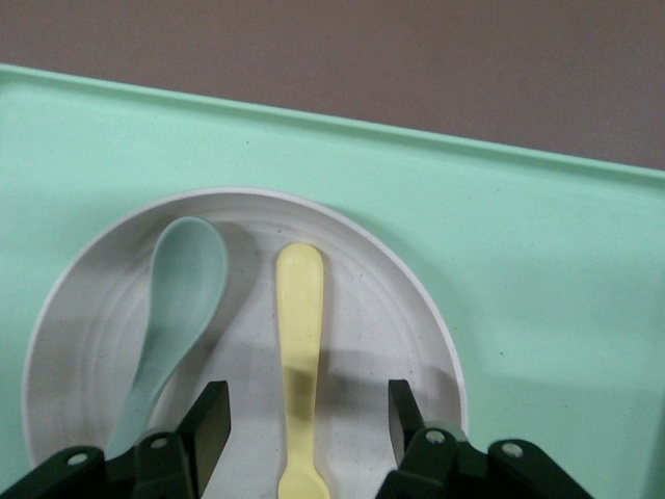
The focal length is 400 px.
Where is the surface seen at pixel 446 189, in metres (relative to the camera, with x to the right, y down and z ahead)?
(0.052, -0.029, 0.190)

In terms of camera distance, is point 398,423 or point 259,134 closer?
point 398,423

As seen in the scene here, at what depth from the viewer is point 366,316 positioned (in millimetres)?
193

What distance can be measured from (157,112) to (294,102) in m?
0.070

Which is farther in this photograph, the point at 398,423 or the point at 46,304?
the point at 46,304

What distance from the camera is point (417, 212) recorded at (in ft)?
0.628

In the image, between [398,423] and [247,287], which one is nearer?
[398,423]

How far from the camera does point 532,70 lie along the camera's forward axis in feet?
0.615

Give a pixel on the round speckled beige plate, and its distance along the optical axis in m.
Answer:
(384,313), 0.192 m

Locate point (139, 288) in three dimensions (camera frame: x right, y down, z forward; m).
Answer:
(-0.095, 0.018, 0.195)

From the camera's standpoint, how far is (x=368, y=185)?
0.193 m

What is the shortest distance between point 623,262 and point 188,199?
199mm

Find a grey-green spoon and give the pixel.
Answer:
[171,313]

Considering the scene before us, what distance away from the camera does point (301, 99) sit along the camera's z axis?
7.80 inches

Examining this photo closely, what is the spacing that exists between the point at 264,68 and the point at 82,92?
9.6 centimetres

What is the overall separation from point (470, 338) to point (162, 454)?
0.457 ft

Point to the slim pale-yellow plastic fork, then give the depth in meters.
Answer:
(299,355), 0.188 meters

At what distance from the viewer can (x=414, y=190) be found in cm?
19.1

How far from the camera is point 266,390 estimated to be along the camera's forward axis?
0.197 meters

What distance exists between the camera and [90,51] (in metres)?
0.208
